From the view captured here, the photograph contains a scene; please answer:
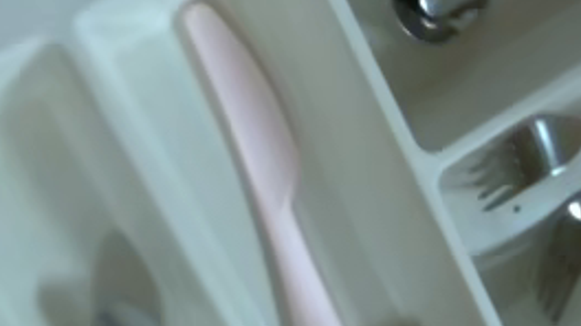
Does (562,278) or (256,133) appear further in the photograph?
(562,278)

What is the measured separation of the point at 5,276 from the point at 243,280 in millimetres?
90

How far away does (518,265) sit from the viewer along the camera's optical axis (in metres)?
0.314

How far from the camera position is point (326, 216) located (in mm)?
288

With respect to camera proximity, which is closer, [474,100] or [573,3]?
[474,100]

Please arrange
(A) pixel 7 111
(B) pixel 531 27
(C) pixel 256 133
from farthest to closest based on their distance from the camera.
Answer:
(B) pixel 531 27
(C) pixel 256 133
(A) pixel 7 111

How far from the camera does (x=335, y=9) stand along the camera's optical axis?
238 mm

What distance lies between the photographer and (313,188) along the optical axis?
0.938ft

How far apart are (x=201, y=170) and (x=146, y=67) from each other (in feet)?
0.142

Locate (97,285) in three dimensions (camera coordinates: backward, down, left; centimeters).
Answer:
(-26.3, 4.6, 7.3)

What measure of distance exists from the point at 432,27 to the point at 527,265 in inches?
4.39

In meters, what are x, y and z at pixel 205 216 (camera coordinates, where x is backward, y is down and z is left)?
(-0.272, 0.021, 0.033)

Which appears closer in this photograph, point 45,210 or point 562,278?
point 45,210

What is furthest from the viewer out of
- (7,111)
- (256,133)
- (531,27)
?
(531,27)

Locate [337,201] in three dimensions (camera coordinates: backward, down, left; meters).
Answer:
(-0.286, 0.016, -0.018)

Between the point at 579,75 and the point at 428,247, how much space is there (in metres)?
0.085

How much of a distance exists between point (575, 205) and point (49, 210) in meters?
0.223

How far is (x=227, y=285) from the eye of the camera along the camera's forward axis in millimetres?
275

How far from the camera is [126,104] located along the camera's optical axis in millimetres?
264

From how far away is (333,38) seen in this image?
244 millimetres

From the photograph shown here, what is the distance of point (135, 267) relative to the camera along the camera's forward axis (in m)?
0.266

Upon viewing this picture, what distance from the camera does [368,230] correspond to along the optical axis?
0.284 m

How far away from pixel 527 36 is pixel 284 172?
0.114 m
